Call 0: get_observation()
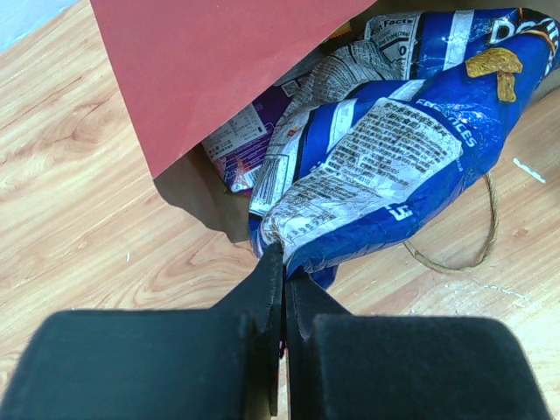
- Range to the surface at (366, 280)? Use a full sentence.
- The z-distance from the camera to the surface at (366, 280) is 0.249 m.
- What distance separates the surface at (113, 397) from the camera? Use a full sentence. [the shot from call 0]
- From the lens, the surface at (113, 397) is about 0.030 m away.
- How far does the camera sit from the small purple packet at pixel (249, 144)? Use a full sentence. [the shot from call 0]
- From where the picture was taken, the small purple packet at pixel (249, 144) is about 0.273 m away.
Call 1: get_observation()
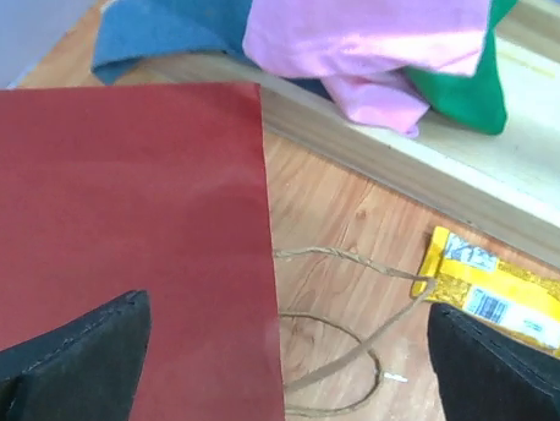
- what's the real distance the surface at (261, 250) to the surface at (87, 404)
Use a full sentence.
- The actual distance between the surface at (261, 250) and the surface at (87, 404) is close to 0.146 m.
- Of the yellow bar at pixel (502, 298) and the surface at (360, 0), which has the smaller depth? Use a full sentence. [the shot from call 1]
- In the depth comparison of the yellow bar at pixel (502, 298) and the surface at (360, 0), the closer one is the surface at (360, 0).
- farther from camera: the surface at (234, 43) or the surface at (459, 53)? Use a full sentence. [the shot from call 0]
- Between the surface at (234, 43) and the surface at (459, 53), the one lying at greater depth is the surface at (459, 53).
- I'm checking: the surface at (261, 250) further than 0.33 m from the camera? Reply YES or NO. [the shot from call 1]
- NO.
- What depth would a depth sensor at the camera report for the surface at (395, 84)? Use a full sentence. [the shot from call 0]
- Seen from the camera, the surface at (395, 84) lies at a depth of 0.177 m.
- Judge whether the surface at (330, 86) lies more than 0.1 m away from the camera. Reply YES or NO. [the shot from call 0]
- YES.
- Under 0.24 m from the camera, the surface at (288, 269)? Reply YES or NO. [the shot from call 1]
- NO.
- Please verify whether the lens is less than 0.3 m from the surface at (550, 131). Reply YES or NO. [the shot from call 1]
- NO.
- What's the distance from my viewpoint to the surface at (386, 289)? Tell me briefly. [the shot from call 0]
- The depth of the surface at (386, 289) is 0.245 m.
